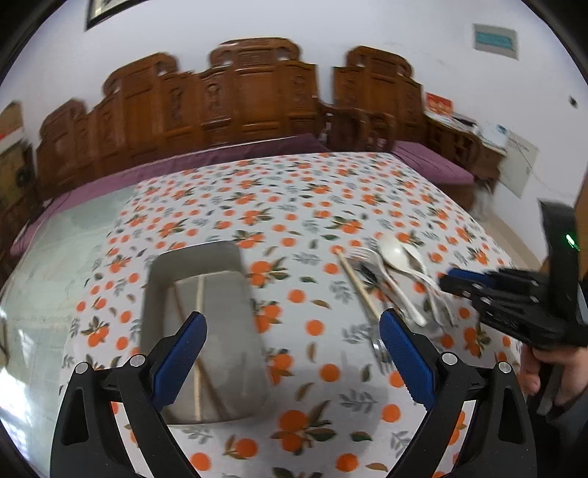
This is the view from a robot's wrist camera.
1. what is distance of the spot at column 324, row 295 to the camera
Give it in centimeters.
About 28.3 cm.
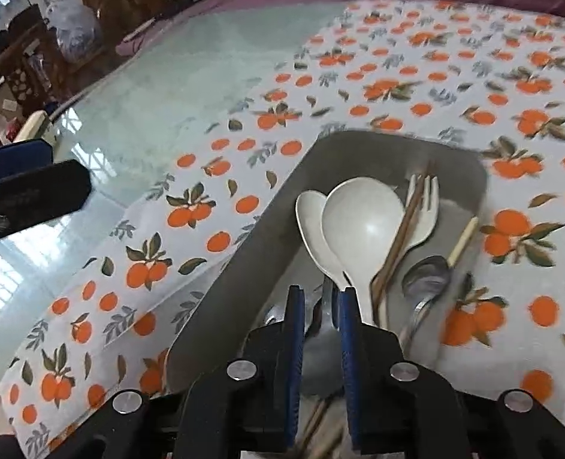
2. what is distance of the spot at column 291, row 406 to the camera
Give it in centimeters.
About 7.6 cm.
